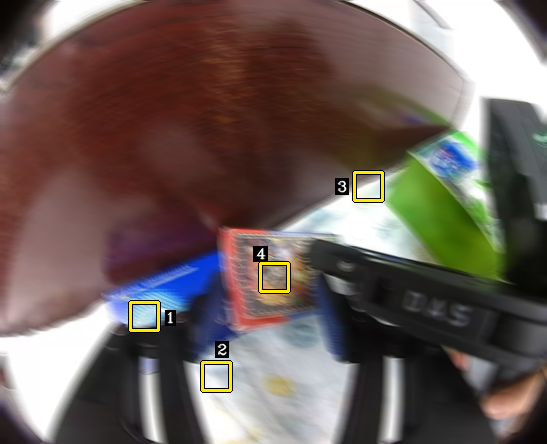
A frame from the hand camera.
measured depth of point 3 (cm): 19.9
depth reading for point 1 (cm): 10.1
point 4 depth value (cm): 11.4
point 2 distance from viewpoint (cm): 10.8
